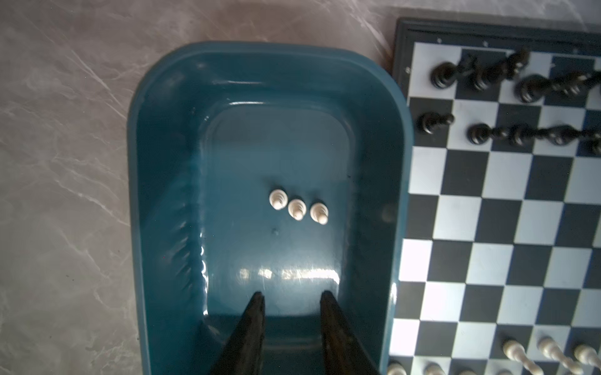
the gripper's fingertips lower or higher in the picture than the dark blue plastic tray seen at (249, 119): Lower
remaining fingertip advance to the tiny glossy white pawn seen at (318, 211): 9.3 cm
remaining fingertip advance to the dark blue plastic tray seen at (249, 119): 12.1 cm
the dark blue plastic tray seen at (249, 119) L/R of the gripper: Left
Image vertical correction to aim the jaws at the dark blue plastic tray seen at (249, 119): Up
